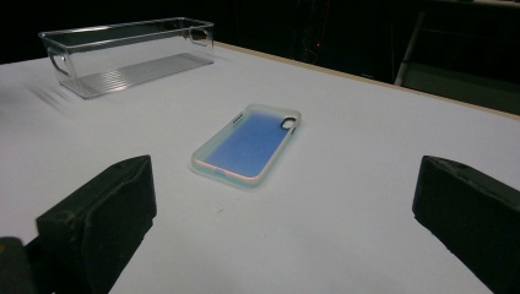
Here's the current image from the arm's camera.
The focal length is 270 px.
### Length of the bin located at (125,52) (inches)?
10.3

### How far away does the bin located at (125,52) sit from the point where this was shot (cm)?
39.2

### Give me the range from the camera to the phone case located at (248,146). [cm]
29.2

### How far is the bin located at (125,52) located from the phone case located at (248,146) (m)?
0.253

